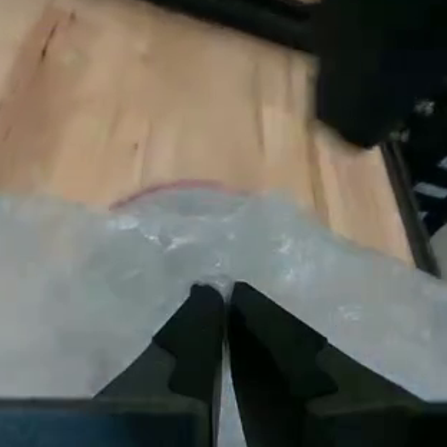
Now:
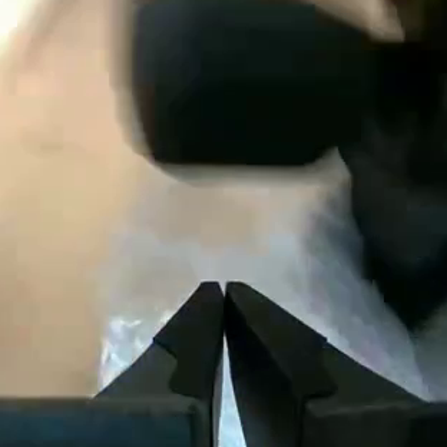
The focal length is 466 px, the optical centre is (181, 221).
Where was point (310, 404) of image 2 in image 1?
on the gripper
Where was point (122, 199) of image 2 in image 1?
out of view
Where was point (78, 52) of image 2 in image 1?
out of view
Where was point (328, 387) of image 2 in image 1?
on the gripper
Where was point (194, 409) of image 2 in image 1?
on the gripper
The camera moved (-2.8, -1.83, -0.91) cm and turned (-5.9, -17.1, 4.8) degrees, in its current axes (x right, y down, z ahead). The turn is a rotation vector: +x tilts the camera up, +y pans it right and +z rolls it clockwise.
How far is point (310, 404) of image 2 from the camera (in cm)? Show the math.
Same point in image 1: it moves with the camera, so can't triangulate
Depth by eye: about 5.6 cm
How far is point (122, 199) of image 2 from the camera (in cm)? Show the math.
Same point in image 1: out of view, so can't triangulate
Depth by eye: about 29.6 cm
